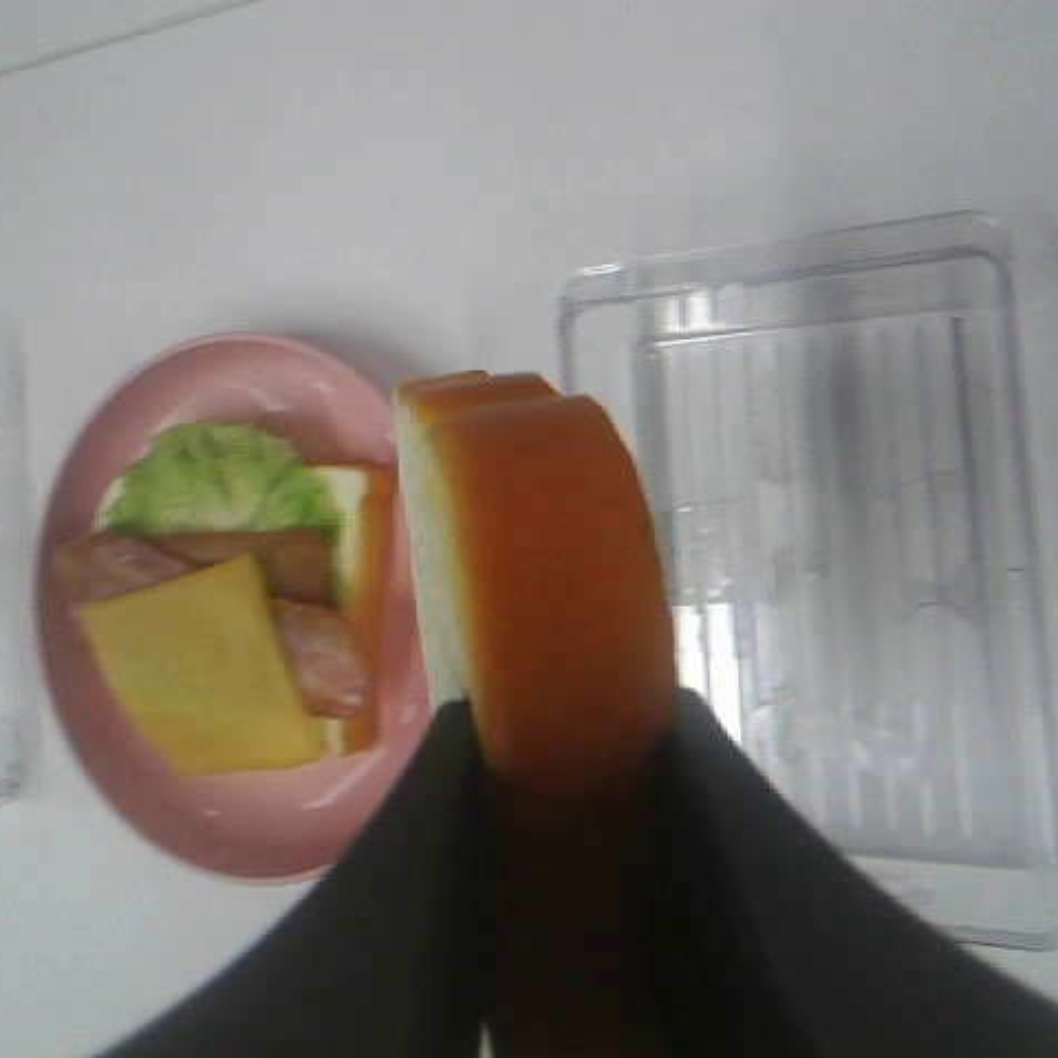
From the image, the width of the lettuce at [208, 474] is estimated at 4.1 cm.
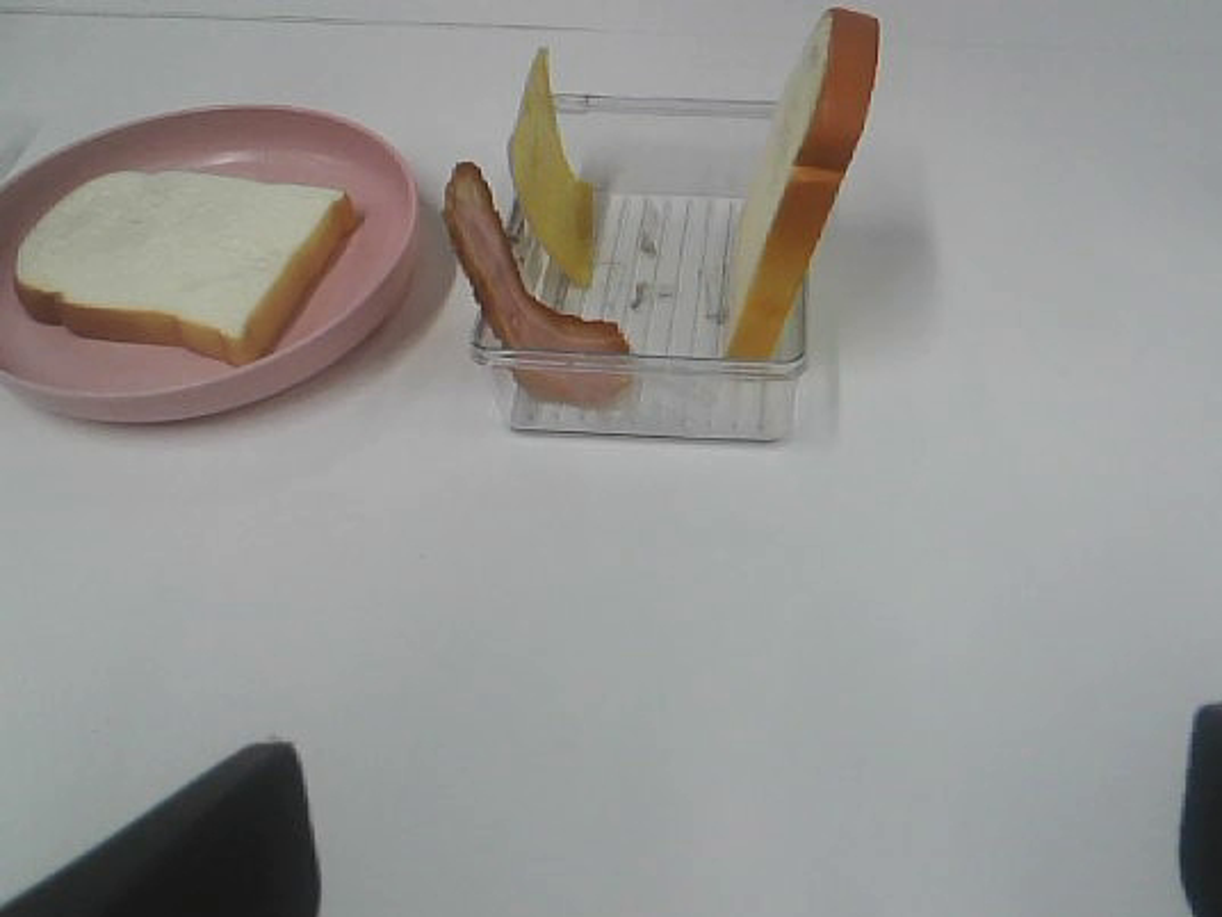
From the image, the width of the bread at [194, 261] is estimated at 13.0 cm.
